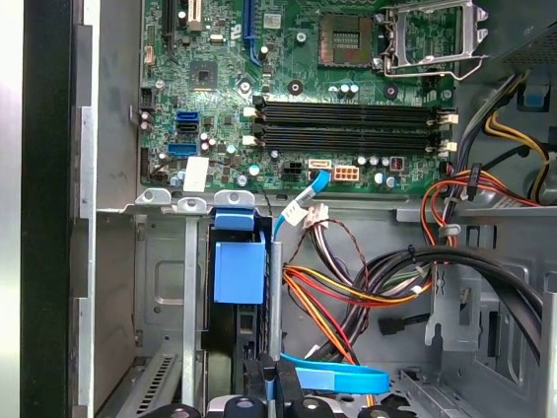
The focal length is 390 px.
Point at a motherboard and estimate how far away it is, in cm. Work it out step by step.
Pixel: (264, 83)
Edge pixels: (141, 86), (453, 91)
Size in pixels = sqrt((453 - 141)^2 + (91 - 86)^2) = 312 px
Actual size: about 24.3 cm
Distance from the camera = focal length * actual size / size in pixels = 390 * 24.3 / 312 = 30.4 cm
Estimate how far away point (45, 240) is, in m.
0.149
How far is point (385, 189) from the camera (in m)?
0.307
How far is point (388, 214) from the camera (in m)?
0.318
